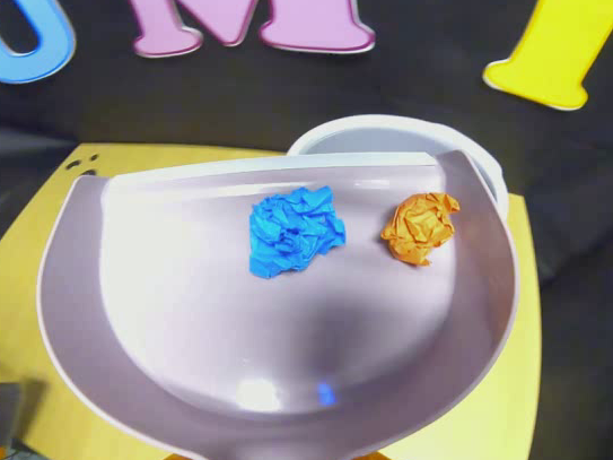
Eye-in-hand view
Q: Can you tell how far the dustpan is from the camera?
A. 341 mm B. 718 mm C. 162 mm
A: C.
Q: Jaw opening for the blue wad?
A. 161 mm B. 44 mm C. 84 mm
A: B.
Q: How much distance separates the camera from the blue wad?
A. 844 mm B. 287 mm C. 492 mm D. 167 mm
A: D.
